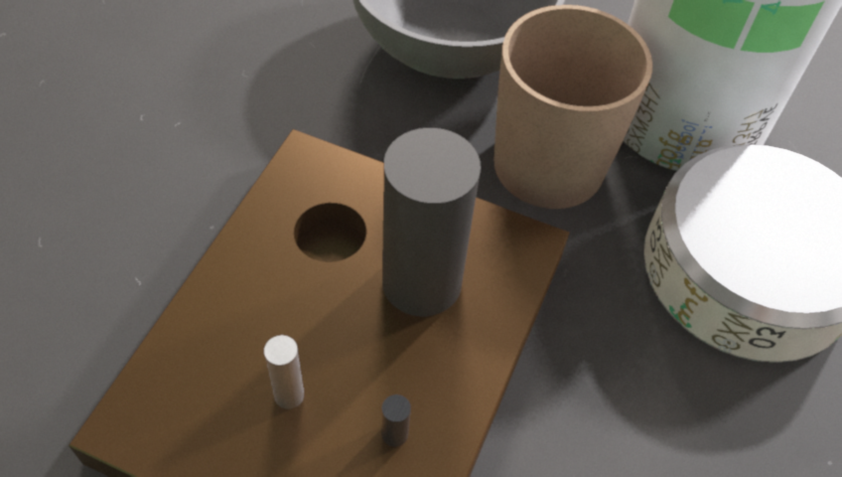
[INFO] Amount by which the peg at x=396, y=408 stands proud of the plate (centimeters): 2.1 centimeters
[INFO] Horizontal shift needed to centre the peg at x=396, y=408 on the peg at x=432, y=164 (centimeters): 6.1 centimeters
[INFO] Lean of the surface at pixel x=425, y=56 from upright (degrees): 12°
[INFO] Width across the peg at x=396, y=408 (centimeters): 0.9 centimeters
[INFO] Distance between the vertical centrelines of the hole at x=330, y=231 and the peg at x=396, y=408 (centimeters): 8.6 centimeters
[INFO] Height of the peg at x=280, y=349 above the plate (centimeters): 3.4 centimeters
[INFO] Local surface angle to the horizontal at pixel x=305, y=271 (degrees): 0°
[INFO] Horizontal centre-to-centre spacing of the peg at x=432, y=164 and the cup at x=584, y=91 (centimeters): 9.3 centimeters
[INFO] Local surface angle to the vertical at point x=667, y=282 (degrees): 0°
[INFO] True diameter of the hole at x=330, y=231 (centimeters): 2.8 centimeters
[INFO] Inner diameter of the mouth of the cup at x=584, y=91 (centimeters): 5.3 centimeters
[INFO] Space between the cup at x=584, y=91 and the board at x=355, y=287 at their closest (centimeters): 1.8 centimeters
